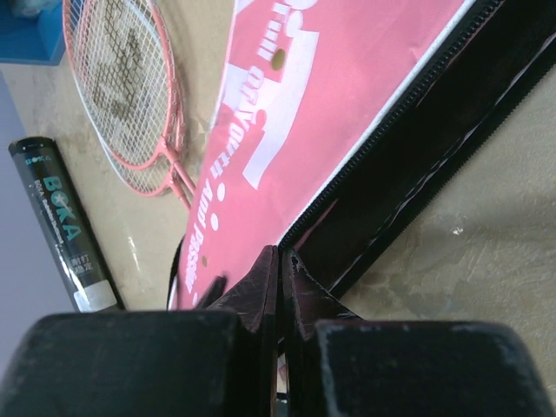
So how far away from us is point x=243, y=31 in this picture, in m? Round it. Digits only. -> 0.22
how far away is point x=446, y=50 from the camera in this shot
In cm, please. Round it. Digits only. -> 12
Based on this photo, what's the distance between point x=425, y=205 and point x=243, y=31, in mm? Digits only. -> 156
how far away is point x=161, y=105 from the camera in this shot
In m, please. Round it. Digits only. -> 0.34
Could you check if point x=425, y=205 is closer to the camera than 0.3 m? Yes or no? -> yes
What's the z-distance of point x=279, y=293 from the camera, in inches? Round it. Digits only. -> 4
